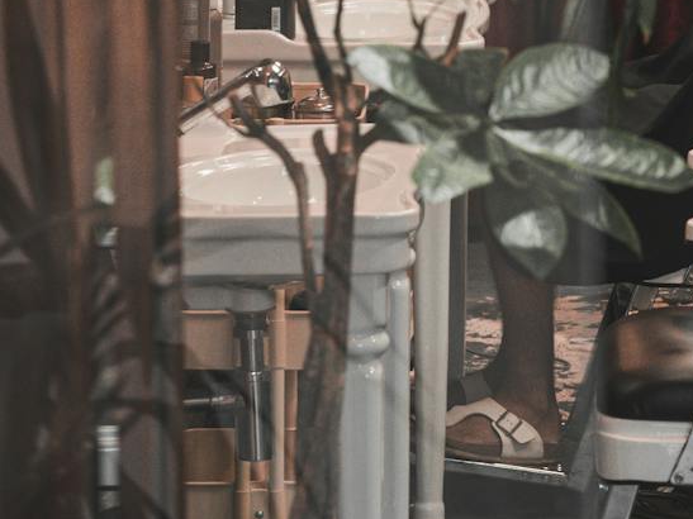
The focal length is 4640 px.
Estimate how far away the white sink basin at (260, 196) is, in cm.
532.8
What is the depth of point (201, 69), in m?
5.301
